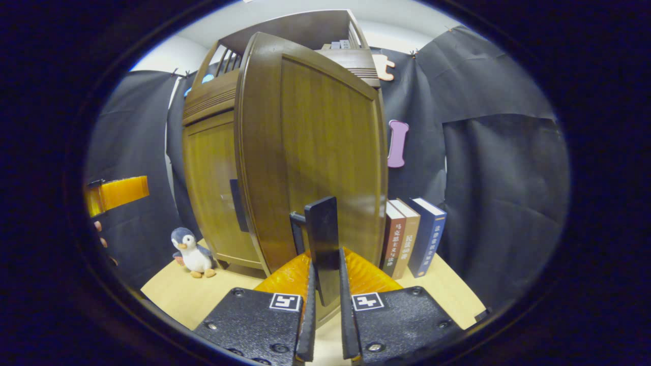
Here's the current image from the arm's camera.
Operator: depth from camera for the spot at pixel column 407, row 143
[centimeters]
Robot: around 90.1 cm
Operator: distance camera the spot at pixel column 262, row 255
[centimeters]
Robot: around 13.4 cm
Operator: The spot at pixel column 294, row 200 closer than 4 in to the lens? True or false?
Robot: false
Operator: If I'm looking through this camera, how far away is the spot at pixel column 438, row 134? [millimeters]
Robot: around 854 mm
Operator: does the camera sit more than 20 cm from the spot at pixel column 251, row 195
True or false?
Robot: false
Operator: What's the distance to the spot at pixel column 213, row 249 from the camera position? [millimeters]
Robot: around 446 mm
